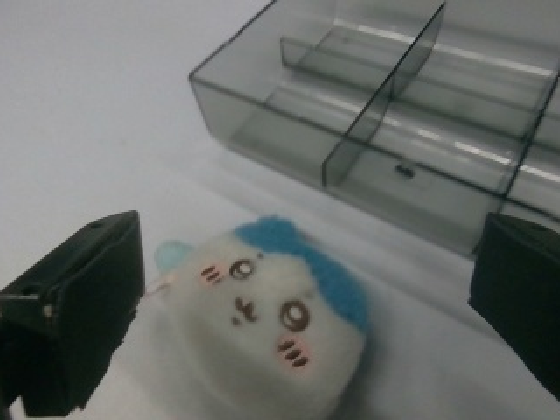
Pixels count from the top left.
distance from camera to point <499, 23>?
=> ~18.6 centimetres
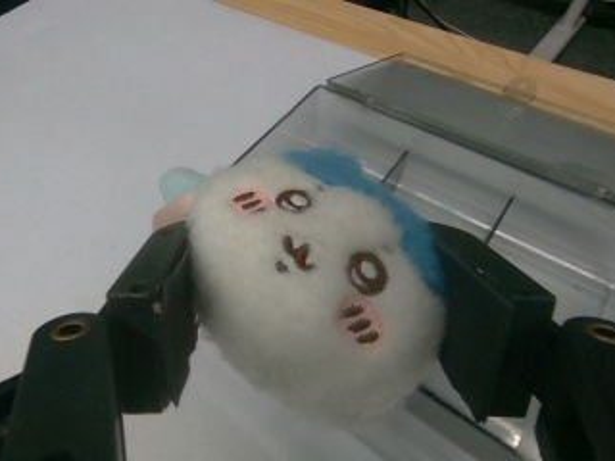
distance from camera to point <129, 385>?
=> ~6.6 centimetres
